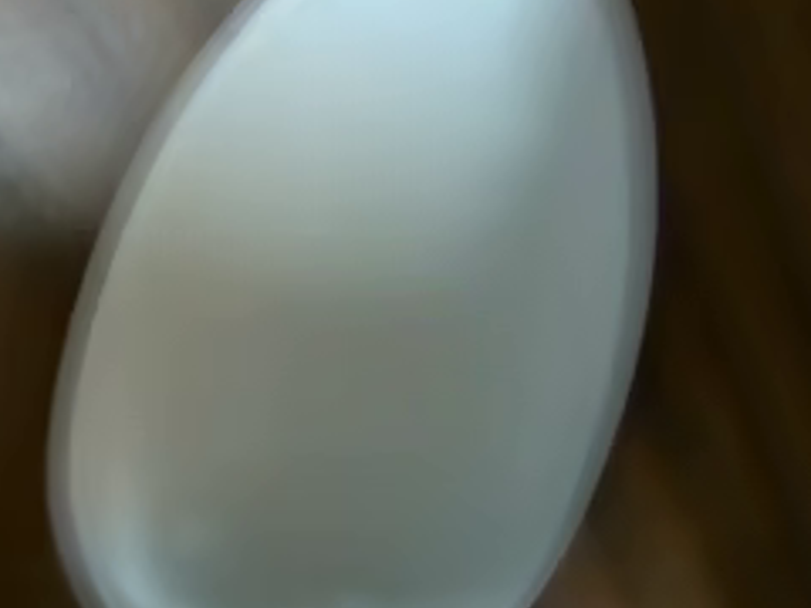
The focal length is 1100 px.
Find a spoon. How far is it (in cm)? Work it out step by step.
Pixel: (366, 305)
Edge pixels: (61, 371), (573, 531)
Apparent size = √((573 − 61)² + (531 − 371)²) = 536 px
True size ≈ 4.1 cm
Distance = focal length × true size / apparent size = 1100 × 4.1 / 536 = 8.4 cm
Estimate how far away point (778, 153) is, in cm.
7.3
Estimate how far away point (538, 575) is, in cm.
8.7
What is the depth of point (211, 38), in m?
0.07
